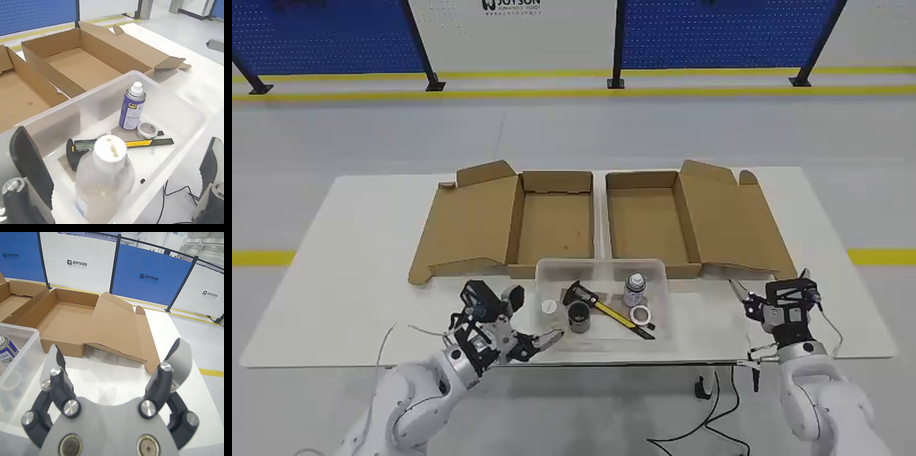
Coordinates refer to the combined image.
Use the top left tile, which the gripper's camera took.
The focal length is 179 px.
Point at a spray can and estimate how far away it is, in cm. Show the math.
Pixel: (131, 107)
Edge pixels: (122, 103), (142, 108)
Size in pixels = √((142 - 122)² + (108 - 103)²) = 21 px
Real size ≈ 4.2 cm
Depth = focal length · real size / size in pixels = 179 · 4.2 / 21 = 35.8 cm
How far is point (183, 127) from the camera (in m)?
0.399
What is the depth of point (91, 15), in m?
2.895
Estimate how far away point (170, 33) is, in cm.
322.1
